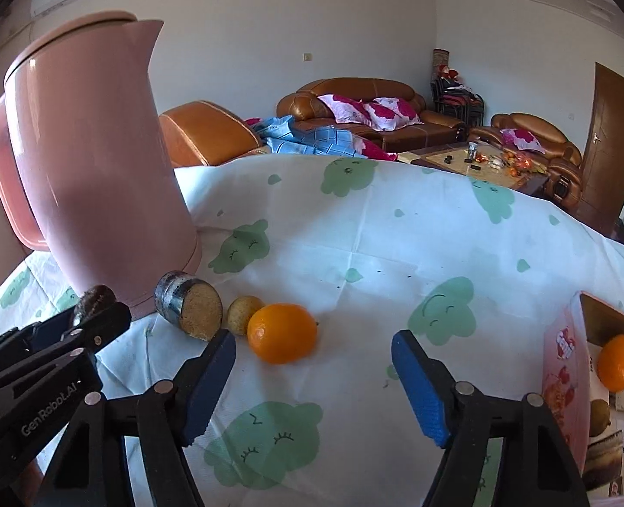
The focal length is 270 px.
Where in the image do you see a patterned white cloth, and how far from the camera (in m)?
[353,233], 0.213 m

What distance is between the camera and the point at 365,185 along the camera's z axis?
223 millimetres

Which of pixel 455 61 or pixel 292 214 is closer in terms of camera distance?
pixel 292 214

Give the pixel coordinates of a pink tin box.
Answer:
(569, 376)

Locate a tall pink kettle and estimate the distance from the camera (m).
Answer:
(93, 181), 0.122 m

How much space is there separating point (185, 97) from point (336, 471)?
2.402m

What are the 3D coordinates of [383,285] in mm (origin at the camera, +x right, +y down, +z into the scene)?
(54, 24, 194)

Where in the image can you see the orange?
(282,333)

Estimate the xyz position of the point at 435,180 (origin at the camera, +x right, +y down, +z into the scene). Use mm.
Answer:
(108, -64, 210)

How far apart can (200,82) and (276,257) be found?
2282 mm

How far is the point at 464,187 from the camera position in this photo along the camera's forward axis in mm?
200

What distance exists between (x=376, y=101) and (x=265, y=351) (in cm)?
288.4

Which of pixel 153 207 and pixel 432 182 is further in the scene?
pixel 432 182

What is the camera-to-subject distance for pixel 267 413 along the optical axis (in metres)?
0.125

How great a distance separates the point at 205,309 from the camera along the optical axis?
0.513ft

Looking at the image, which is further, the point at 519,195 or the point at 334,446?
the point at 519,195

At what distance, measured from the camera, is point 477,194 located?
195 mm

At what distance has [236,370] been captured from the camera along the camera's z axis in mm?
146

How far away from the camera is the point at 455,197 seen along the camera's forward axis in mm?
200

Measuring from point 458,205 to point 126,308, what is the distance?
25.7cm

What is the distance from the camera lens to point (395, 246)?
0.203 metres
